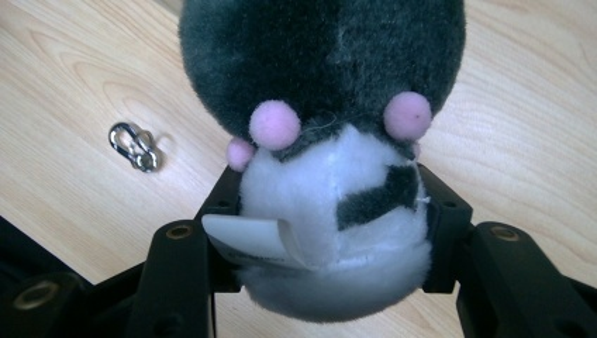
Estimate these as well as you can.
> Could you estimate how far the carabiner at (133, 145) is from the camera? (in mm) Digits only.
242
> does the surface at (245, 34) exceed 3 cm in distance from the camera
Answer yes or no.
yes
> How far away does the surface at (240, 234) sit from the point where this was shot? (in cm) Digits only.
6.8
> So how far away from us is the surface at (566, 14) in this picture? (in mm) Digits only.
222
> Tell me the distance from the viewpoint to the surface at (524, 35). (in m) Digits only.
0.224
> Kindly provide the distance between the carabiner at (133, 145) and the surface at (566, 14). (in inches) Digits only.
13.4
